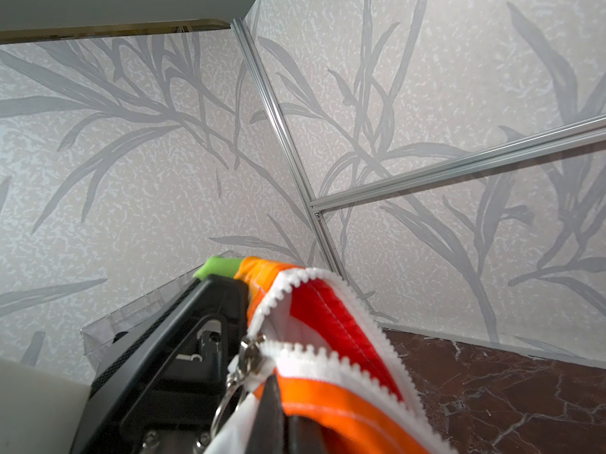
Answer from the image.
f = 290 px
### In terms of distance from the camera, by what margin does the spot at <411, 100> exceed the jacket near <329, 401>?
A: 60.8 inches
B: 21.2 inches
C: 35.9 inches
B

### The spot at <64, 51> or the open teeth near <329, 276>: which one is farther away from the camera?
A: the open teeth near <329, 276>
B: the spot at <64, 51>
B

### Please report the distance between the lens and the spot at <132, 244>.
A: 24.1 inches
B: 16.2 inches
A

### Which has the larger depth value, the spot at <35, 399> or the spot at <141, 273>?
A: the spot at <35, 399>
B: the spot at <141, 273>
B

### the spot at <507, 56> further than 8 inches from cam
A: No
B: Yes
B

